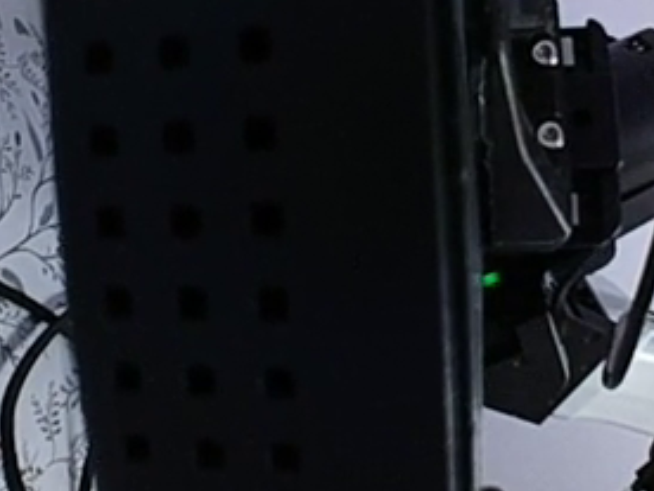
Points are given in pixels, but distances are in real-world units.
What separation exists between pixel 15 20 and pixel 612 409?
1.344 feet

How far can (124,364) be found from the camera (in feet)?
0.163

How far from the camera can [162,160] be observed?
46 mm

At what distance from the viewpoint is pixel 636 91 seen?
0.880 feet

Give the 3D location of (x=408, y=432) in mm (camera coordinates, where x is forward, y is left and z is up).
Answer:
(47, -5, -11)

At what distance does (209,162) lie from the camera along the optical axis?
0.046 meters

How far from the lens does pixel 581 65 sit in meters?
0.198

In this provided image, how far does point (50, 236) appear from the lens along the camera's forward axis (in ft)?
1.463

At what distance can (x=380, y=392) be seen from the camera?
1.85 inches

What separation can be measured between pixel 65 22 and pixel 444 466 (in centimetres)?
3.5

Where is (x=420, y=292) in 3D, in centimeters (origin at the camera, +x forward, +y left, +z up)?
(4.5, -0.5, -0.3)

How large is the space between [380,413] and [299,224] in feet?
0.040

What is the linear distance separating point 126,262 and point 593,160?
17.8 centimetres

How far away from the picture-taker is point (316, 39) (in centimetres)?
4.3

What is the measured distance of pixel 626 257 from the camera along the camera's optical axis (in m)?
0.760

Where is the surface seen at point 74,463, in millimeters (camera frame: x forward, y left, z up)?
(386, 126, -112)

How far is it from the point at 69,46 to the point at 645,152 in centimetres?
26.2
